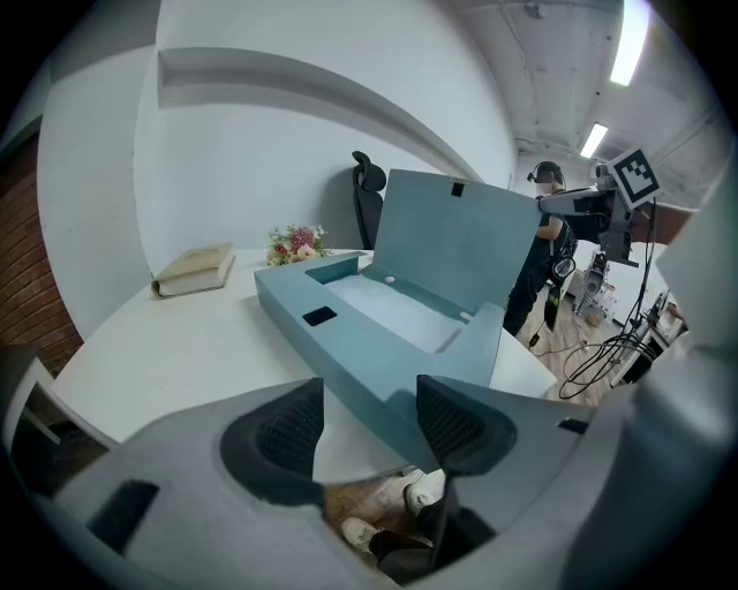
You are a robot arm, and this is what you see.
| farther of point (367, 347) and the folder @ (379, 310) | The folder @ (379, 310) |
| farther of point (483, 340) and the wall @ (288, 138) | The wall @ (288, 138) |
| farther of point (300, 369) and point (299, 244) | Point (299, 244) |
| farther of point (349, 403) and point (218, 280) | Point (218, 280) |
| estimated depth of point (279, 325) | 0.214 metres |
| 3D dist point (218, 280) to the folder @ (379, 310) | 0.331 metres |
